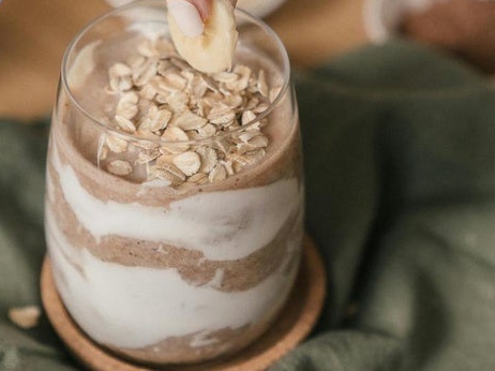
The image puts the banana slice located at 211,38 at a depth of 47.8 centimeters.
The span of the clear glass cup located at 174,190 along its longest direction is 11.9 centimeters.
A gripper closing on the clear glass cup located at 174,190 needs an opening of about 8.4 centimeters.
